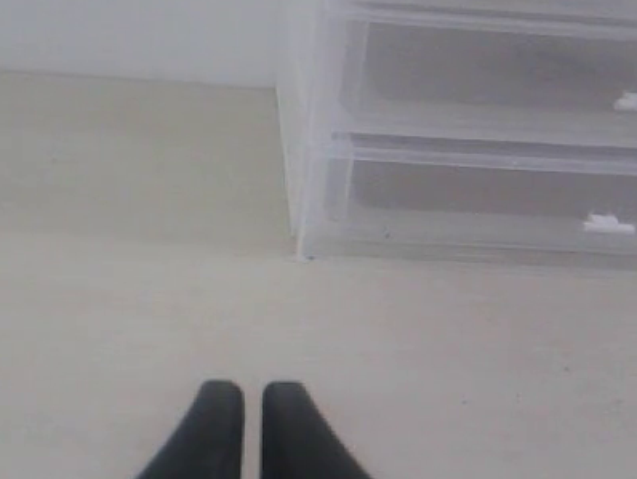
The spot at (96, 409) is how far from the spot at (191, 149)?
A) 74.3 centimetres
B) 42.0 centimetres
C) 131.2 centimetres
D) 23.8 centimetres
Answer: D
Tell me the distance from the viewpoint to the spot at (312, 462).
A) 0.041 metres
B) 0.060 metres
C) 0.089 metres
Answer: C
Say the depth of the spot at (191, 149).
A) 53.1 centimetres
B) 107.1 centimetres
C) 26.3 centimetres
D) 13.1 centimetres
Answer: A
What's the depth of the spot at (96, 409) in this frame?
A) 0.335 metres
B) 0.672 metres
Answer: A
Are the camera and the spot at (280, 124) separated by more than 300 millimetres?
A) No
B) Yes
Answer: B
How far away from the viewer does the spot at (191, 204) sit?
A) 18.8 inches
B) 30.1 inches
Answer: A
